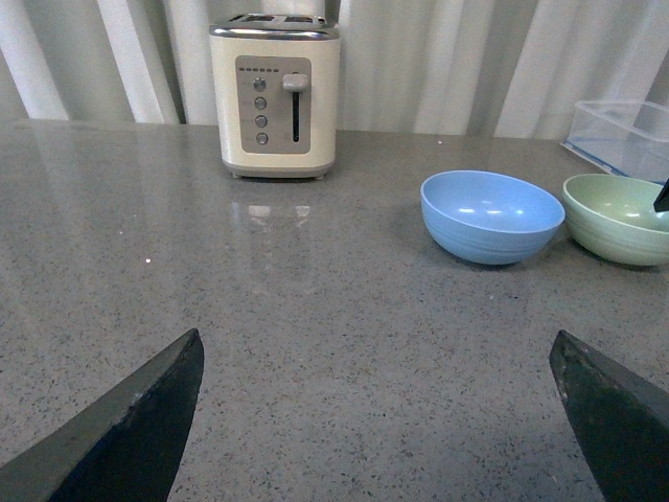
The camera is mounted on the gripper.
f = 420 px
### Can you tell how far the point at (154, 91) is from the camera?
Approximately 28.4 inches.

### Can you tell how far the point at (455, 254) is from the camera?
Approximately 15.3 inches.

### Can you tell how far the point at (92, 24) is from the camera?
Approximately 27.2 inches.

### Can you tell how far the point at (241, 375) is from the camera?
Approximately 10.9 inches.

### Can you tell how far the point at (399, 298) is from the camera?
Approximately 13.9 inches.

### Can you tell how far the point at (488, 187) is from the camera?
Approximately 17.6 inches.

